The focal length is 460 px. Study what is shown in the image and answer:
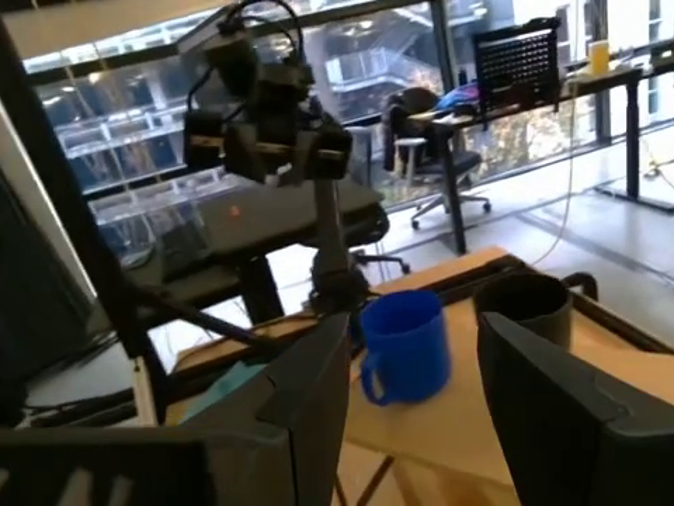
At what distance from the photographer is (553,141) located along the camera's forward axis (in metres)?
4.306

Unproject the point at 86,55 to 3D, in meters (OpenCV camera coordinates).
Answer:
(-2.016, -1.598, 3.860)

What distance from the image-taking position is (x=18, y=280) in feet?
10.951

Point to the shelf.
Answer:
(621,373)

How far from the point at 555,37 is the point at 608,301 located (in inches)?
57.50

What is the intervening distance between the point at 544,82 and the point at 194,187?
304.6cm

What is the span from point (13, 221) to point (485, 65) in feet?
11.292

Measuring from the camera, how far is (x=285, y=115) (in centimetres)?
54.3

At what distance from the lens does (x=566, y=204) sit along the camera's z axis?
145.81 inches

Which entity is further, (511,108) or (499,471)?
(511,108)

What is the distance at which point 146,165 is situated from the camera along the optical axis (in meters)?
4.177

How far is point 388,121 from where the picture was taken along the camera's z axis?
3.868m

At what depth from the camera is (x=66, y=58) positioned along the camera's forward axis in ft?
12.640

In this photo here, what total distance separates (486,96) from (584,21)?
267.8 centimetres

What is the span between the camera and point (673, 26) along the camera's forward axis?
4396 mm

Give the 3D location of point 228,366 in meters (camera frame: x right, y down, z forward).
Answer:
(-0.207, 0.219, 0.901)

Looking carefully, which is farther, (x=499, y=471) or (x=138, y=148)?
(x=138, y=148)

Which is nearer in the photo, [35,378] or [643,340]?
[643,340]
